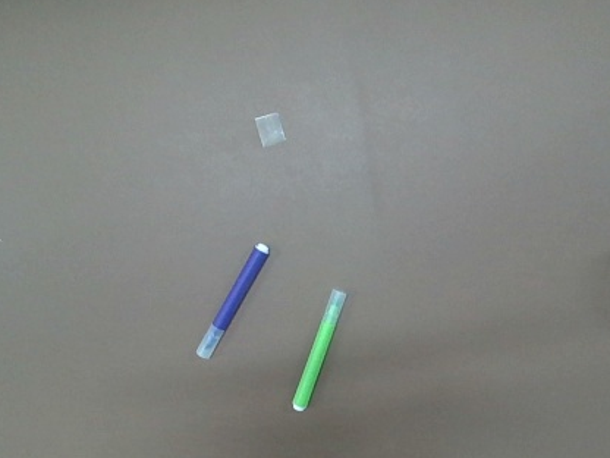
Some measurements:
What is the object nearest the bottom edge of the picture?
It is a green marker with a clear cap.
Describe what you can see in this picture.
Two capped markers, one purple-blue and one bright green, lie on a plain grey-brown surface. A small, pale, roughly square piece of something sits apart from them, and the rest of the surface is empty.
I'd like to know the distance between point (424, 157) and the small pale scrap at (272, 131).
Roughly 15.3 cm
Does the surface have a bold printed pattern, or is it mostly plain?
It is mostly plain, a dull grey-brown with some faint lighter smudges.
